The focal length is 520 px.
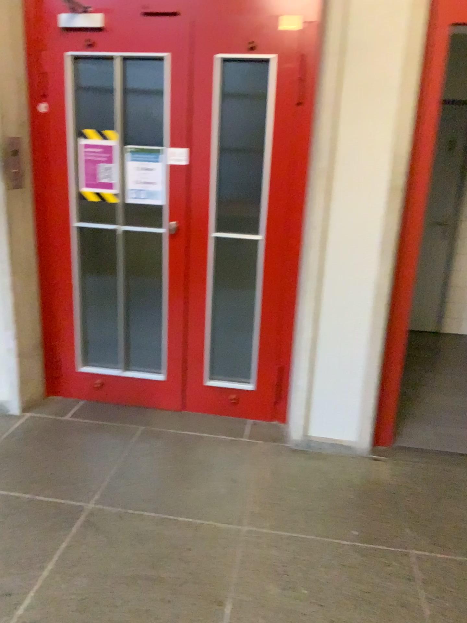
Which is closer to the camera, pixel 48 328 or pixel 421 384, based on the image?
pixel 48 328

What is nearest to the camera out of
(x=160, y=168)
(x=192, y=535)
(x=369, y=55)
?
(x=192, y=535)

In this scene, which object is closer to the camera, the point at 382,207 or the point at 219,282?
the point at 382,207

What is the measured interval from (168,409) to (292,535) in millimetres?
1208

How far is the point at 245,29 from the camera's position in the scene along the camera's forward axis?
250 centimetres

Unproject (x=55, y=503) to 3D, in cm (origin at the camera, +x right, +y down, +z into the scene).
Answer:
(-75, 85, 221)

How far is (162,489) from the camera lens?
2355 mm

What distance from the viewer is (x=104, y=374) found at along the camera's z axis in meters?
3.12

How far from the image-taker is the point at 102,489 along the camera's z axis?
2.33 m

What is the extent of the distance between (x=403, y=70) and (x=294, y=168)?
0.66m

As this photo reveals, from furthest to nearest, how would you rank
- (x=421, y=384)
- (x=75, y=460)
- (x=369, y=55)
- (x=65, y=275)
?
(x=421, y=384), (x=65, y=275), (x=75, y=460), (x=369, y=55)

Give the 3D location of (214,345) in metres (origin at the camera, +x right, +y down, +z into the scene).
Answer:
(-0.11, 0.23, 2.96)

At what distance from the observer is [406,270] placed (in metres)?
2.49

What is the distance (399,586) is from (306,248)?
4.78 ft

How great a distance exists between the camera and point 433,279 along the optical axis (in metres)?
4.82

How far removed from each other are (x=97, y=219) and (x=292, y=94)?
48.7 inches

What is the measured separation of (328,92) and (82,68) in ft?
4.24

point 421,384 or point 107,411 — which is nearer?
point 107,411

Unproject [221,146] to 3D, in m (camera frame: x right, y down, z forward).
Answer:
(-0.06, -0.82, 2.69)

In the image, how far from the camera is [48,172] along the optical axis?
284 cm

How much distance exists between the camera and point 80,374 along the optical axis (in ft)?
10.3

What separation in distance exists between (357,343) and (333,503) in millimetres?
774

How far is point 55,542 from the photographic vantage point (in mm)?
1999
